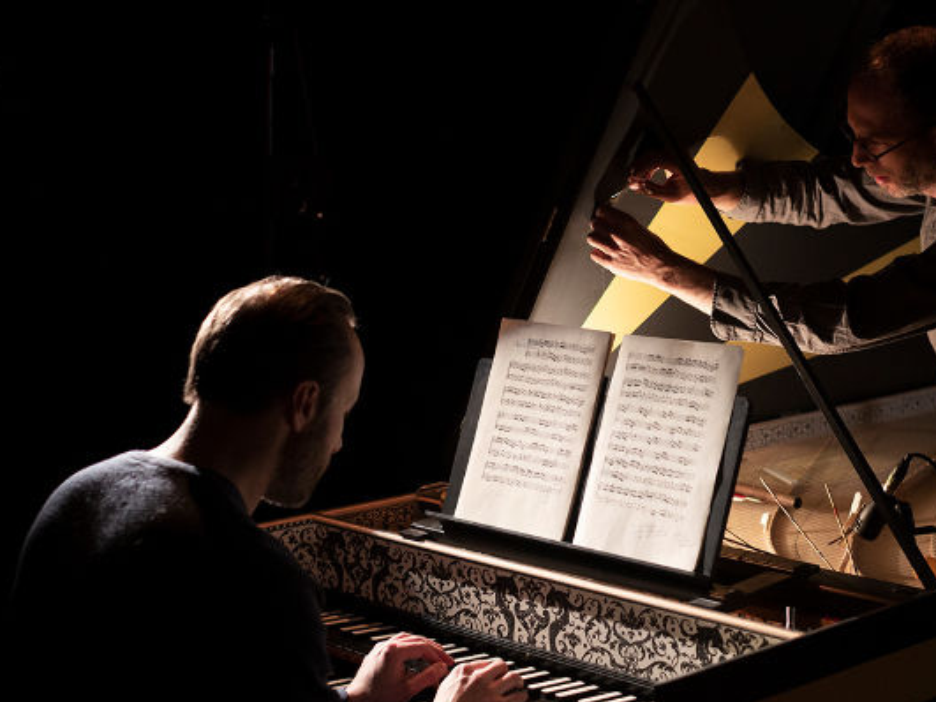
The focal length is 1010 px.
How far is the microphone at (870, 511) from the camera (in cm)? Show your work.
Edges: (912, 461), (858, 534)
True size across the line of sight: about 18.7 cm
Size in the image = sqrt((912 - 858)^2 + (534 - 461)^2) = 91 px
Distance = focal length * true size / size in the image = 1010 * 18.7 / 91 = 207.5 cm
